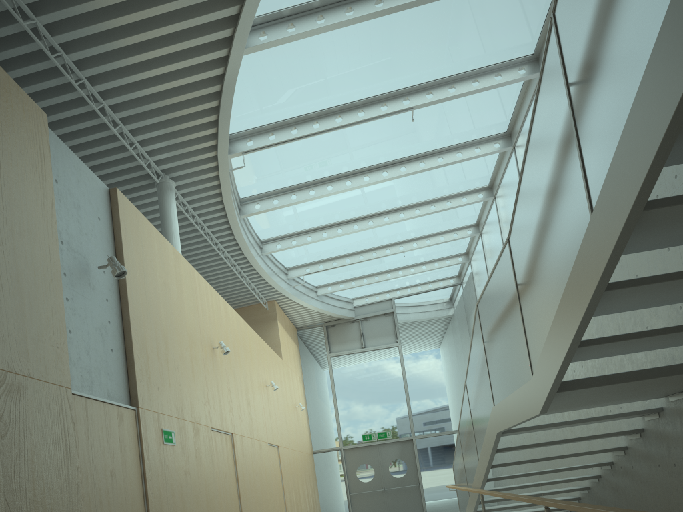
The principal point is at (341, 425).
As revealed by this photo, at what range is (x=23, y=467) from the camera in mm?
3318

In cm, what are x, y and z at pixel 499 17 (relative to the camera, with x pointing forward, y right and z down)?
(639, 178, -460)

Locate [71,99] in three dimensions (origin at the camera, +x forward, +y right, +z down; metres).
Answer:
(5.67, -2.70, -3.26)

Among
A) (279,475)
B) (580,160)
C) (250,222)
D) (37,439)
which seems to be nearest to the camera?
(580,160)

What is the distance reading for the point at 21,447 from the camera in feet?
10.9

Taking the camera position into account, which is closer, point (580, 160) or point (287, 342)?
point (580, 160)

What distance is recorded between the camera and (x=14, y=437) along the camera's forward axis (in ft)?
10.8

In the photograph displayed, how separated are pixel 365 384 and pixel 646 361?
10459 millimetres

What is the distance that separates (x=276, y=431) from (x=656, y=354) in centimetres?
710

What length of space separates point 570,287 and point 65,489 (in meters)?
3.27

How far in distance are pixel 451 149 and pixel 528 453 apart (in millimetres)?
5530

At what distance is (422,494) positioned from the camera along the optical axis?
49.9ft

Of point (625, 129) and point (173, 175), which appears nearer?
point (625, 129)

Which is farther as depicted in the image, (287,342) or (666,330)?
(287,342)

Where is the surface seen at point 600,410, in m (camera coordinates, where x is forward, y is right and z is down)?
(6.84, 3.13, -0.18)

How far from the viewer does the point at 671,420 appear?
5168mm

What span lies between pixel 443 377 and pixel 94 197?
11694mm

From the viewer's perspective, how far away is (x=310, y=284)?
13928 millimetres

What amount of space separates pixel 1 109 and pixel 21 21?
135 cm

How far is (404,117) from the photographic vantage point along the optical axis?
310 inches

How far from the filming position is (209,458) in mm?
6724

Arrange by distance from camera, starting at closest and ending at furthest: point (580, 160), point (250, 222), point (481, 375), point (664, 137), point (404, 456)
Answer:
point (664, 137)
point (580, 160)
point (481, 375)
point (250, 222)
point (404, 456)

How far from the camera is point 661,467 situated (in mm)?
5499
